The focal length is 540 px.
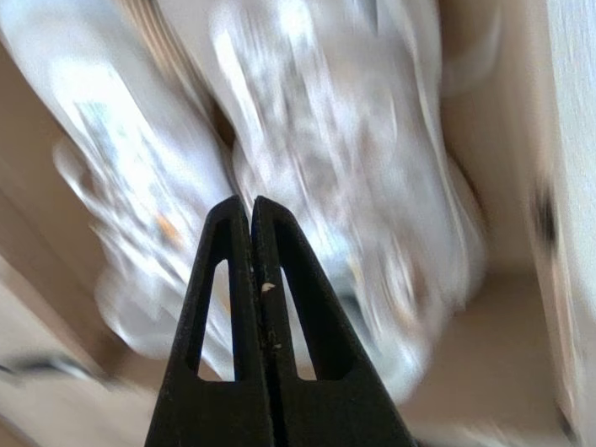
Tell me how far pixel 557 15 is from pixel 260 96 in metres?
0.142

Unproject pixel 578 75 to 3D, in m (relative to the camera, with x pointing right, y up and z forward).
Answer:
(0.135, 0.073, 0.293)

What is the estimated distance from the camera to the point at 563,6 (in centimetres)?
27.3

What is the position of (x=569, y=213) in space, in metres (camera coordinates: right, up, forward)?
(0.156, 0.005, 0.349)

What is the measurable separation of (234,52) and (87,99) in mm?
93

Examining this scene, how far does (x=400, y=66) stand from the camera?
0.867 feet

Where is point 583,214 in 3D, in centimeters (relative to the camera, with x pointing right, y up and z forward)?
(16.3, 0.5, 34.7)

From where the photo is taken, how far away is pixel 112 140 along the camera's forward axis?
30.0cm

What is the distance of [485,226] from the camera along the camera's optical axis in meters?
0.352

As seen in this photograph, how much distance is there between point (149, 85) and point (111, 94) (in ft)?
0.072

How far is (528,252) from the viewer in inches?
14.07

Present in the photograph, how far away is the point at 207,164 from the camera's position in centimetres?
31.3

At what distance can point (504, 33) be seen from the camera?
280mm

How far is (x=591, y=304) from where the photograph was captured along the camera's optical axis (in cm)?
39.5

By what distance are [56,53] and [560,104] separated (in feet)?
0.874

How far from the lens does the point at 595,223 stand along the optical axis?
0.351 m

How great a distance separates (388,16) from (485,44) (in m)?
0.056
